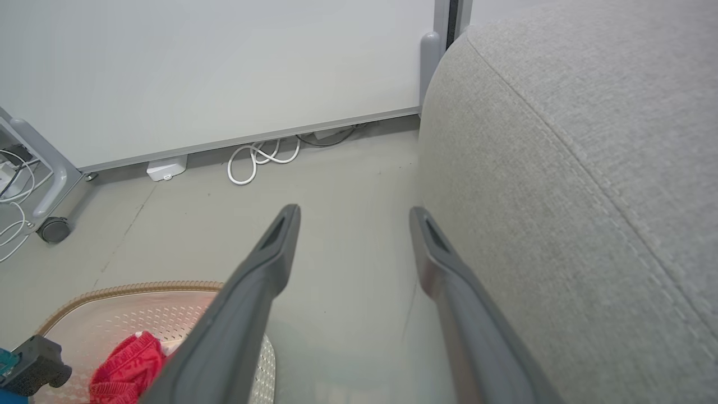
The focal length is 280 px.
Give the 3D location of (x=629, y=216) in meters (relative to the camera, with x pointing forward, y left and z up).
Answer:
(0.113, -0.119, -0.008)

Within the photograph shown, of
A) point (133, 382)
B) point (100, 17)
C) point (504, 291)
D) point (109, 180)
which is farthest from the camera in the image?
point (109, 180)

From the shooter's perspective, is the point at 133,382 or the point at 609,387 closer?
the point at 609,387

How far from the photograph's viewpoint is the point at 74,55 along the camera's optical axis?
1.671 ft

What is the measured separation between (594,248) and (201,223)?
67.8cm

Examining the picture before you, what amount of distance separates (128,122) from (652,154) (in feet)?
2.81

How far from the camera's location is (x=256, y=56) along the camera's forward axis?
550mm

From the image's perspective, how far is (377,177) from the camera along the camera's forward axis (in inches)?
25.12

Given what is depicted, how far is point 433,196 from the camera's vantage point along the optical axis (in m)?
0.33

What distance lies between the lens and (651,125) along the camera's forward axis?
12.7cm

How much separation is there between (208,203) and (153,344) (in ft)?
1.22

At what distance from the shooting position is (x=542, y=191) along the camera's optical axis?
0.15 m

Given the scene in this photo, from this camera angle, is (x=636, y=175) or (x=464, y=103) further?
(x=464, y=103)

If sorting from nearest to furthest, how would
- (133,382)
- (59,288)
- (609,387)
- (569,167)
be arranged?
1. (609,387)
2. (569,167)
3. (133,382)
4. (59,288)

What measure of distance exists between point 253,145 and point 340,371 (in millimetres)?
611

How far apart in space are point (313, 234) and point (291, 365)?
0.23m

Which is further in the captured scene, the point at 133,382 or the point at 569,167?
the point at 133,382

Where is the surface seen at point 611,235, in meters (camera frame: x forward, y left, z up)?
(0.116, -0.113, -0.016)

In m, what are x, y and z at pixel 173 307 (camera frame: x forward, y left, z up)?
(0.363, 0.247, -0.146)

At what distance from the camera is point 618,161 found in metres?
0.13

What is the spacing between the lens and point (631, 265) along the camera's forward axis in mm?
107

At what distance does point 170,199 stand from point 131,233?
0.11 m

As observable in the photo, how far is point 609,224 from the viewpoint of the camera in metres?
0.12
